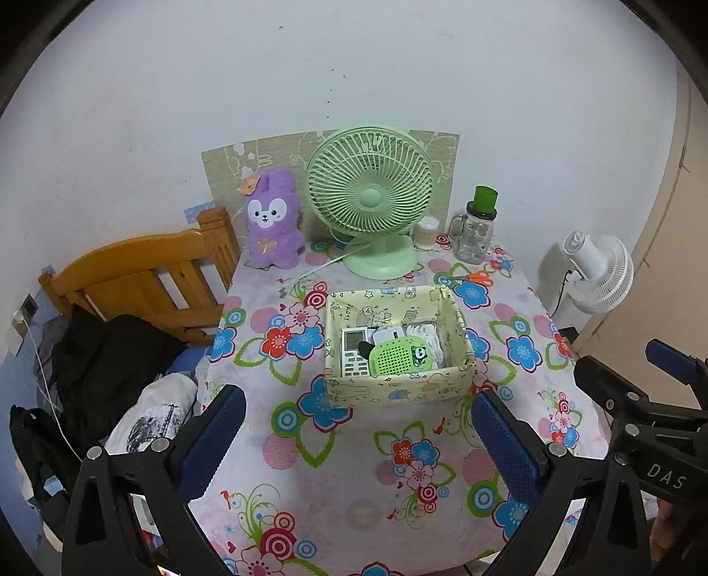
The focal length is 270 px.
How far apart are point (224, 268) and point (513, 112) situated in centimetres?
84.7

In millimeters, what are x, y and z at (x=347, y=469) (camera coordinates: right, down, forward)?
(-13, 220, 328)

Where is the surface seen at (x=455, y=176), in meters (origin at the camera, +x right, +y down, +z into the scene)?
(0.247, -0.331, 0.590)

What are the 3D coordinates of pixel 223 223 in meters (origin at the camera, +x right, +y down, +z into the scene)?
(-0.313, -0.202, 0.561)

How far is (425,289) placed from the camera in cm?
41.9

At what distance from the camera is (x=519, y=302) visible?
0.53 meters

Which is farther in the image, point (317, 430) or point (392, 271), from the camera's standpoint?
point (392, 271)

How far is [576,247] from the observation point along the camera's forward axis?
60.0 centimetres

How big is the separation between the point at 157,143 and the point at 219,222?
27.0 centimetres

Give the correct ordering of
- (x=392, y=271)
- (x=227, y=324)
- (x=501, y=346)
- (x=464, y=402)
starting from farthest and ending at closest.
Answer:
(x=392, y=271)
(x=227, y=324)
(x=501, y=346)
(x=464, y=402)

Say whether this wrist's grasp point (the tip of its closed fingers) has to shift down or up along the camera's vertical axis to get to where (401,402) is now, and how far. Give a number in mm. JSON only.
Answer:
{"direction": "down", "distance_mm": 100}

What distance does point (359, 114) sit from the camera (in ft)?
1.52

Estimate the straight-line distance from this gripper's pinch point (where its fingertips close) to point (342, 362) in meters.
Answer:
0.29

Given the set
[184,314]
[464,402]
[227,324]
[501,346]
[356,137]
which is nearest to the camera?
[356,137]

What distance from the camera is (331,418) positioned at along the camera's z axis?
381 mm

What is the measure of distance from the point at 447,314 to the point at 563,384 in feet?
0.91

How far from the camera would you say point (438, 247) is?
0.66 m

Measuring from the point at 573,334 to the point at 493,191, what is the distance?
1299 millimetres

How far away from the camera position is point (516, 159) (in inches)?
21.60

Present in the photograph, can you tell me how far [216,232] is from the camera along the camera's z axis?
22.58 inches

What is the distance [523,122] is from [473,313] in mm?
517

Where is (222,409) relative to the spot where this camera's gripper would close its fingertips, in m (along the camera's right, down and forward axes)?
(-0.051, 0.003, -0.041)

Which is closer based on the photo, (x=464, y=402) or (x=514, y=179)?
(x=464, y=402)

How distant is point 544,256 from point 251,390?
0.99 meters

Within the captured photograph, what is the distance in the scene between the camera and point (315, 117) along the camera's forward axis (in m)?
0.46

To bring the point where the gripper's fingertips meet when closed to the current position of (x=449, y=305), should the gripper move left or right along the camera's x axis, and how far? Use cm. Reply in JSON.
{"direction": "right", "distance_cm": 14.5}

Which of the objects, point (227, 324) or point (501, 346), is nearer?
point (501, 346)
